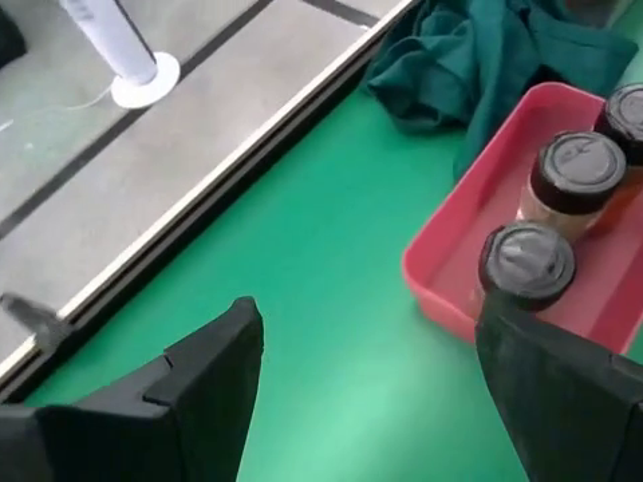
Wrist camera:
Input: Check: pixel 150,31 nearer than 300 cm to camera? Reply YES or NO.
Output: YES
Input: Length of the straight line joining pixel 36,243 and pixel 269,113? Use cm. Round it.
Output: 99 cm
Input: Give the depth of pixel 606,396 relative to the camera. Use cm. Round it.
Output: 6 cm
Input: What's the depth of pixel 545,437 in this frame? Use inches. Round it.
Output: 3 in
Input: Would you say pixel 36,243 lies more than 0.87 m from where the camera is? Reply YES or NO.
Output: YES
